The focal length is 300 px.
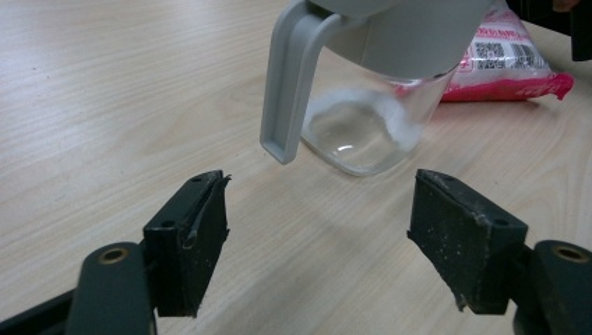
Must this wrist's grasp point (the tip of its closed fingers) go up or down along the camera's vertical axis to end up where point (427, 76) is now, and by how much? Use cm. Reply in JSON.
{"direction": "up", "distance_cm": 4.9}

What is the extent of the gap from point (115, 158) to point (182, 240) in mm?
132

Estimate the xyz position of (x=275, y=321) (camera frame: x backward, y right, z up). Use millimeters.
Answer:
(-123, -8, -63)

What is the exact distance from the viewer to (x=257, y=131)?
0.203 meters

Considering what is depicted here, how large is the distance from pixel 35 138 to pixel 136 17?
186 millimetres

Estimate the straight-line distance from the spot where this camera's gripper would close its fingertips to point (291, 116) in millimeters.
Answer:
38

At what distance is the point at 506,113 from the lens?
257mm

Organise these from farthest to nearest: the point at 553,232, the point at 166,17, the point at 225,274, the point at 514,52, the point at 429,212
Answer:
the point at 166,17, the point at 514,52, the point at 553,232, the point at 225,274, the point at 429,212

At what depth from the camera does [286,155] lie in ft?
0.481

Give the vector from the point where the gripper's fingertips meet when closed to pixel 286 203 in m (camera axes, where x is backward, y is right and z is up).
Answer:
(-0.052, -0.015, -0.012)

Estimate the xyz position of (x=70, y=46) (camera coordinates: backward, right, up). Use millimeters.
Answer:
(-250, -188, 101)

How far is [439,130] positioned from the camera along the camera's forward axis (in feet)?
0.750

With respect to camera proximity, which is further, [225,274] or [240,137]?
[240,137]

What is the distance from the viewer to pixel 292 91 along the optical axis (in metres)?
0.128

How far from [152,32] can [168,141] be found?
159 mm

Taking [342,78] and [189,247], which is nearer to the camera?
[189,247]

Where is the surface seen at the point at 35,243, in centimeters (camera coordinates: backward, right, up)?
(-13.3, -11.5, -3.3)

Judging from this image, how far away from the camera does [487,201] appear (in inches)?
3.00

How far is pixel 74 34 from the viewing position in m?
0.264

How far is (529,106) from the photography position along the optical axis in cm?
27.0

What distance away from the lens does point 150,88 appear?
222 millimetres

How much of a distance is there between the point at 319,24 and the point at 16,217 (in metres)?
0.162

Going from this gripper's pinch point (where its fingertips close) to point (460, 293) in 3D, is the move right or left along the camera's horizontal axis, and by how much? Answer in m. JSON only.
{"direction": "right", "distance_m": 0.032}

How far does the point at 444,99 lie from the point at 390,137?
76 mm

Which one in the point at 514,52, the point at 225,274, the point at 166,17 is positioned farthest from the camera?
the point at 166,17

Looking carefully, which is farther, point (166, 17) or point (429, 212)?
point (166, 17)

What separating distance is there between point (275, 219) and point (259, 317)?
0.048m
